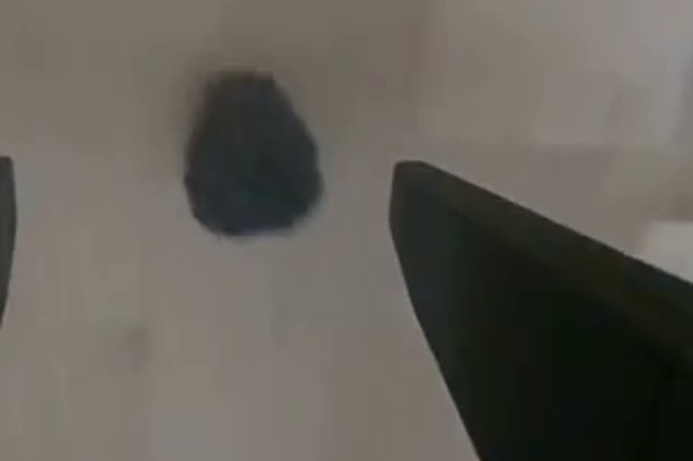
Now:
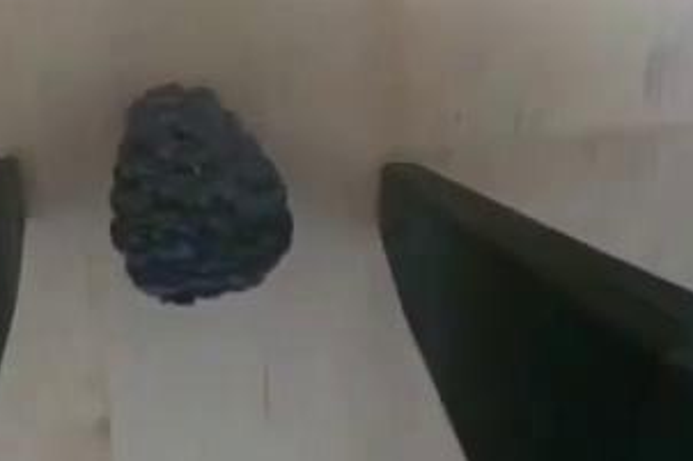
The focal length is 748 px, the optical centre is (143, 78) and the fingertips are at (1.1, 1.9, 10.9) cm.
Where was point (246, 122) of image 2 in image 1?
[297, 106]
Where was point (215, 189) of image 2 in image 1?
[269, 158]
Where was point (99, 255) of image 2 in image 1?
[167, 190]
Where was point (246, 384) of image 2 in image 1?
[266, 304]
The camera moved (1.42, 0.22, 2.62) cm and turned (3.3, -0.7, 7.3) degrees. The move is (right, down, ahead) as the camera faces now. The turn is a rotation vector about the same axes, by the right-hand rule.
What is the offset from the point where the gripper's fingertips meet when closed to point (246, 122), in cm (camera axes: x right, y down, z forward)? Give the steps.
Same point in image 1: (297, 106)
Lens distortion: small
Without the rotation = (297, 106) rotated by (-3.3, 0.7, -7.3) degrees = (312, 129)
Shift in x = 312 − 246 = 66 px
Pixels from centre = 312 − 143 = 169 px
Depth = (focal length × move right − pixels from centre × move ahead) / shift = (748 × 1.42 − 169 × 2.62) / 66 = (1062.16 − 442.78) / 66 = 619.38 / 66 = 9.4 cm
Right of the camera = (x − centre x) × depth / focal length = (246 − 143) × 9.4 / 748 = 1.3 cm
Down from the camera = (y − centre y) × depth / focal length = (122 − 78) × 9.4 / 748 = 0.6 cm
From the fingertips = (right, down, depth) − fingertips = (1.3, 0.6, 9.4) − (1.1, 1.9, 10.9) = (0.2, -1.3, -1.5) cm
Between the fingers? maybe
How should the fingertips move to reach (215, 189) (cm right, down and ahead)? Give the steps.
Same point in image 1: (269, 158)
Lens distortion: small
Without the rotation = (269, 158) rotated by (-3.3, 0.7, -7.3) degrees = (291, 185)
Shift in x = 291 − 215 = 76 px
Pixels from centre = 291 − 143 = 148 px
Depth = (focal length × move right − pixels from centre × move ahead) / shift = (748 × 1.42 − 148 × 2.62) / 76 = (1062.16 − 387.76) / 76 = 674.4 / 76 = 8.9 cm
Right of the camera = (x − centre x) × depth / focal length = (215 − 143) × 8.9 / 748 = 0.9 cm
Down from the camera = (y − centre y) × depth / focal length = (189 − 78) × 8.9 / 748 = 1.3 cm
From the fingertips = (right, down, depth) − fingertips = (0.9, 1.3, 8.9) − (1.1, 1.9, 10.9) = (-0.2, -0.6, -2.0) cm
Between the fingers? maybe
